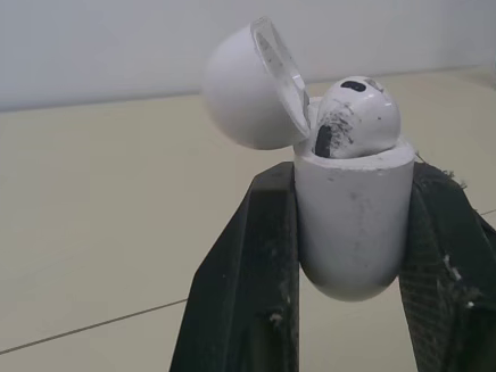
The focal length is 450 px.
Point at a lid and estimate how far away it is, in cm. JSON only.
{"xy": [254, 87], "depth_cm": 6.7}
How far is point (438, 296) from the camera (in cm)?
6.4
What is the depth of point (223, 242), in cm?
6.8
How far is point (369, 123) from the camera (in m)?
0.072
